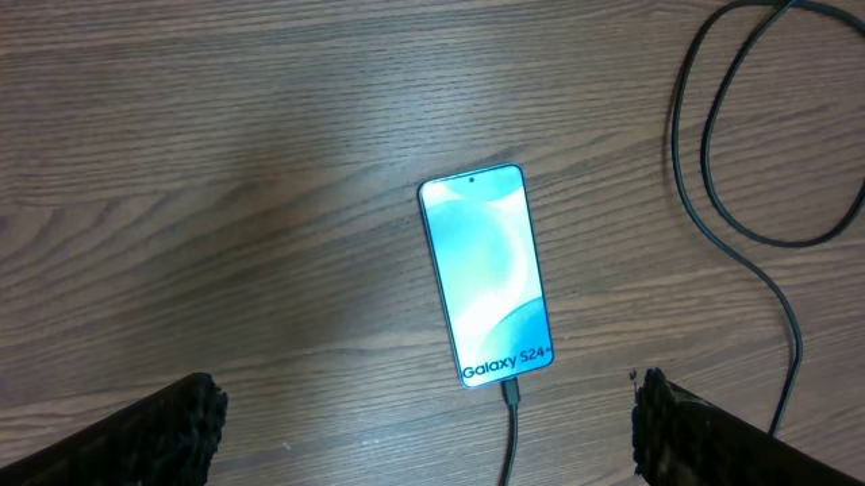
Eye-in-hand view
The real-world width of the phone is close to 7.4 centimeters.
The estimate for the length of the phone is 15.5 centimeters.
